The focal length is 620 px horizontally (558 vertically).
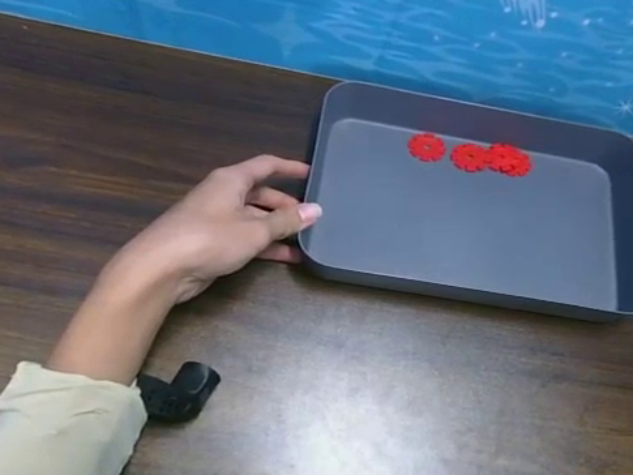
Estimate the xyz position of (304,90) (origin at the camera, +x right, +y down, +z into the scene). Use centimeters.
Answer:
(-0.9, -13.9, 54.4)

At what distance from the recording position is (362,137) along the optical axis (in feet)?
1.709

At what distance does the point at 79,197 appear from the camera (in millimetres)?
474

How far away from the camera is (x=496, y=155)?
0.525 metres

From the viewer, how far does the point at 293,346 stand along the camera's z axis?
0.428m

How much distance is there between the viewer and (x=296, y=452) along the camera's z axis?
1.288 ft

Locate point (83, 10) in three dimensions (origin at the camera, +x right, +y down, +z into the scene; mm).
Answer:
(-186, -202, 537)

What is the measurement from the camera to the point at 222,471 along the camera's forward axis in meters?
0.381

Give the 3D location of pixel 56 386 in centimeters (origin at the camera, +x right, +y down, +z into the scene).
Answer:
(-13.0, 8.4, 31.6)

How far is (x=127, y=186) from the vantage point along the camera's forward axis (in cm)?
48.1

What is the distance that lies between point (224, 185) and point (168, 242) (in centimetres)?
6.5

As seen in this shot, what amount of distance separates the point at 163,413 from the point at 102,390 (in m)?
0.058

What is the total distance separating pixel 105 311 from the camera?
333 millimetres

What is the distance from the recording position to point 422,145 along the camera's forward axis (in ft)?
1.716

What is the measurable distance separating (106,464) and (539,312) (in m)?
0.320

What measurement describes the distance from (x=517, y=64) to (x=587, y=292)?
0.213 m
